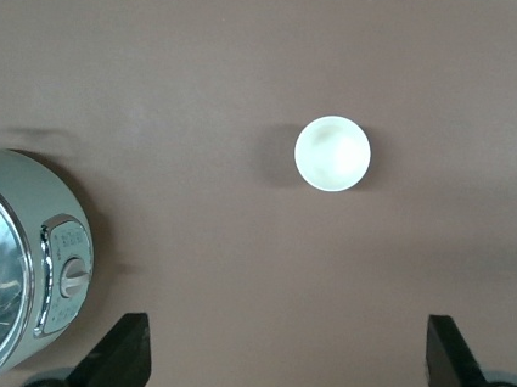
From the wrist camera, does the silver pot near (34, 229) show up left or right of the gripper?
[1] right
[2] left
2

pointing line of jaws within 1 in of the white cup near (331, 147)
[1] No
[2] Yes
1

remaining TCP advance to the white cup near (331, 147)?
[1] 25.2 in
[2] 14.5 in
2

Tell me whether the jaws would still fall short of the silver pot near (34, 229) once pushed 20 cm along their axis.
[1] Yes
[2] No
1

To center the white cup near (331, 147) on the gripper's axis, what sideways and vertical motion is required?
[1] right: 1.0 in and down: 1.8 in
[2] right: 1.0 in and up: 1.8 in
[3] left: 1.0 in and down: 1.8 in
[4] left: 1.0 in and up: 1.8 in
2

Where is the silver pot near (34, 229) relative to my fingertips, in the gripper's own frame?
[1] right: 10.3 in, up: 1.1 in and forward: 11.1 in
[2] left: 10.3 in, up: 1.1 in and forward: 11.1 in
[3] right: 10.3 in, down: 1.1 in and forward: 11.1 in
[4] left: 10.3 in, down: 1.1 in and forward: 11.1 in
4

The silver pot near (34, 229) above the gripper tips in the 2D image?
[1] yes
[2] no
1

